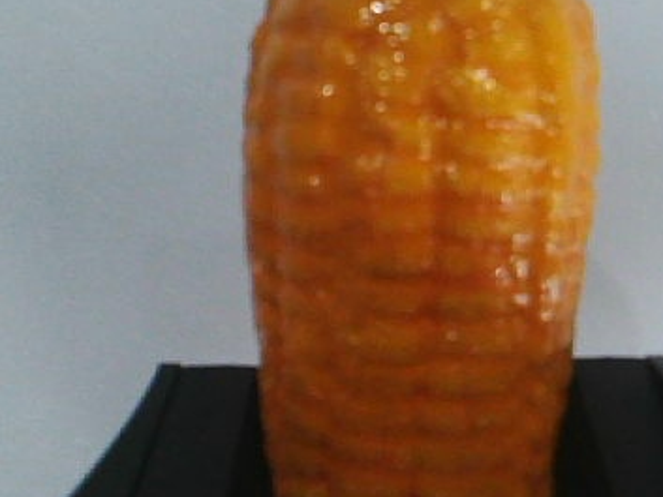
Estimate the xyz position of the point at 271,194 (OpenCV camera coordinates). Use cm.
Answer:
(-0.6, -0.6, 10.1)

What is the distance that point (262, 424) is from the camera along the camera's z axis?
0.11 m

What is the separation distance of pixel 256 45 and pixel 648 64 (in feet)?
0.35

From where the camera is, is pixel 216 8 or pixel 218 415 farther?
pixel 216 8

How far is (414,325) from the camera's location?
9.6cm

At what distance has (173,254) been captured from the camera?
7.81 inches

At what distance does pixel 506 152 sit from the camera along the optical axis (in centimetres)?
9.3

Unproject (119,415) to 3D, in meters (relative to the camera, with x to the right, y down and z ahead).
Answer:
(-0.045, 0.035, 0.203)

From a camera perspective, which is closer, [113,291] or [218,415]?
[218,415]

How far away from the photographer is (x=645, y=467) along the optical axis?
0.306 feet

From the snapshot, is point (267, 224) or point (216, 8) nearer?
point (267, 224)

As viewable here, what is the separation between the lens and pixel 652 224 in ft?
0.61

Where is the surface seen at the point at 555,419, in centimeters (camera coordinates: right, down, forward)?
(2.5, 1.9, 10.5)

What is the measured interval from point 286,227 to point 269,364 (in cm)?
1.7

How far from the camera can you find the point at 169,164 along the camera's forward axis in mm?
196

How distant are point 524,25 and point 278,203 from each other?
0.03m

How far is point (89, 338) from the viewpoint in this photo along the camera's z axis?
202 mm

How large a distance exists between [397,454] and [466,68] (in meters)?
0.04

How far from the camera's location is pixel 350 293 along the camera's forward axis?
0.317ft

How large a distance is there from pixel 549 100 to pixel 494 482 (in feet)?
0.14

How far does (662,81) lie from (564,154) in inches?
3.77
